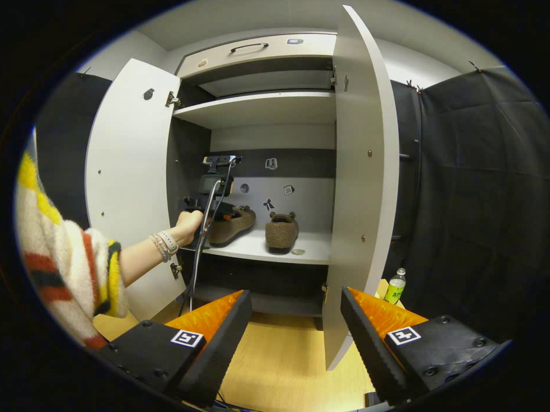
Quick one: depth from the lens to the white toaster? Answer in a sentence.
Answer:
I'd need a view that shows the white toaster, and this one doesn't.
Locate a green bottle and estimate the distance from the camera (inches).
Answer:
(396,286), 20.3 inches
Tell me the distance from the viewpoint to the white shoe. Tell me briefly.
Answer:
I can't spot any white shoe.
